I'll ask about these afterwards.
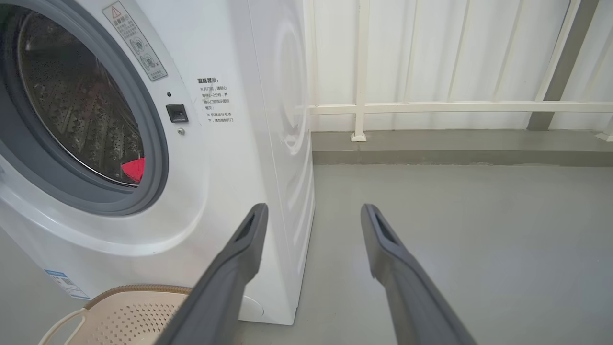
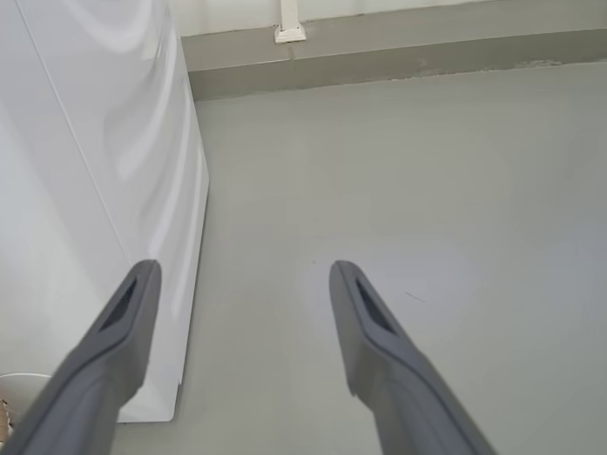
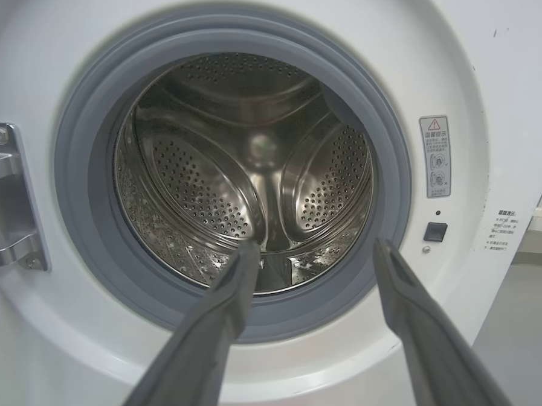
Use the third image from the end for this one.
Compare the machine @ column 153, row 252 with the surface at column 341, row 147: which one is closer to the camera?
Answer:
The machine @ column 153, row 252.
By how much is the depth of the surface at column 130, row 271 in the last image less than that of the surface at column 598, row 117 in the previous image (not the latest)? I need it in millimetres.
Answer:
508mm.
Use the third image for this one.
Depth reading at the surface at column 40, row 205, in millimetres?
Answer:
289mm.
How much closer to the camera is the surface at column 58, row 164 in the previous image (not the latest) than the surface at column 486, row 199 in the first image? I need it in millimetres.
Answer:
578mm.
